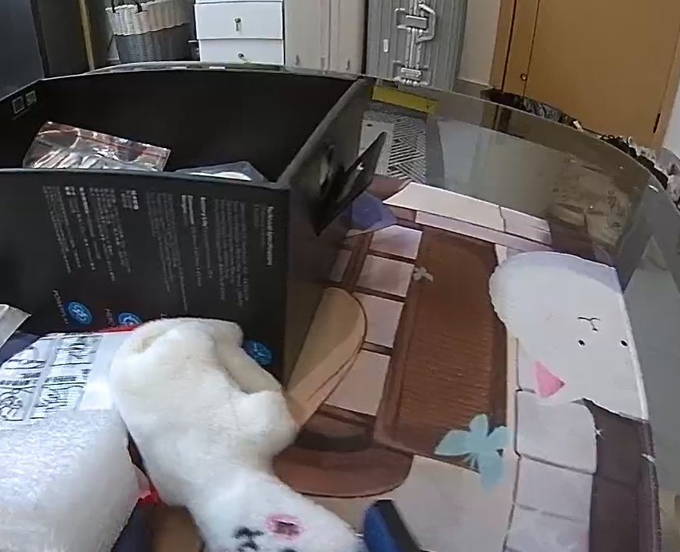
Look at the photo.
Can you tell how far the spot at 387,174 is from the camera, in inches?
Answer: 12.4 in
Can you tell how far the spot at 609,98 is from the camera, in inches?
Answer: 82.4 in
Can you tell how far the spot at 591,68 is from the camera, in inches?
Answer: 80.0 in
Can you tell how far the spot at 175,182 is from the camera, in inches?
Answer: 4.5 in
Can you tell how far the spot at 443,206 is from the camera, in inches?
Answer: 10.9 in
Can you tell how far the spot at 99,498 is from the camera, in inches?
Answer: 3.1 in
